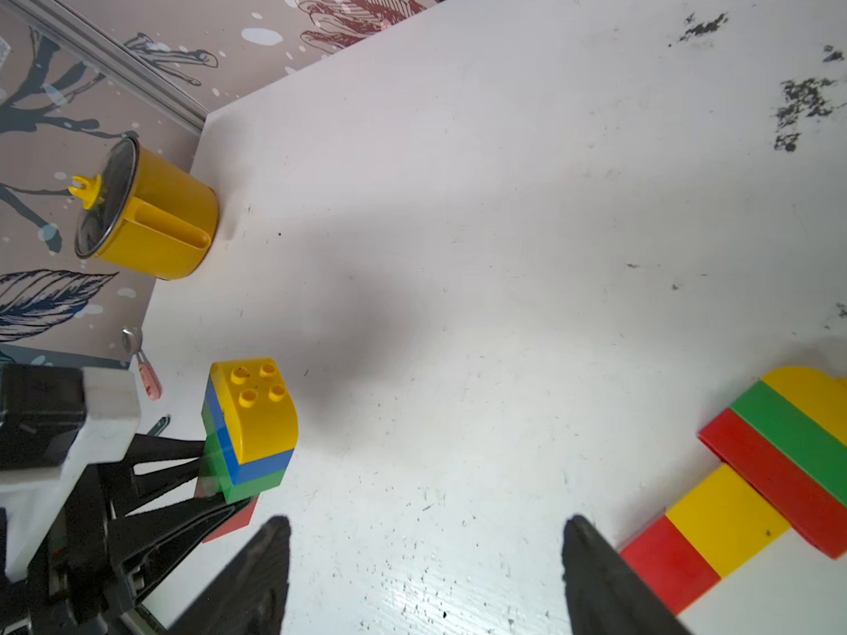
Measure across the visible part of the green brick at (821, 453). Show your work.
Real span ≈ 1.9 cm
Edges: (806, 473), (834, 438)
Apparent span = √((834 - 806)² + (473 - 438)²) = 45 px
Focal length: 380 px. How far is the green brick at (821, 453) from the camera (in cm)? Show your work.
Distance = focal length · real span / apparent span = 380 · 1.9 / 45 = 16.0 cm
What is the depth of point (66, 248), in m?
0.615
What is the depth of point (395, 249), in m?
0.383
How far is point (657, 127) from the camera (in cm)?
27.8
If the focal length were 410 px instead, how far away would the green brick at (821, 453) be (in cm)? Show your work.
Distance = focal length · real span / apparent span = 410 · 1.9 / 45 = 17.3 cm
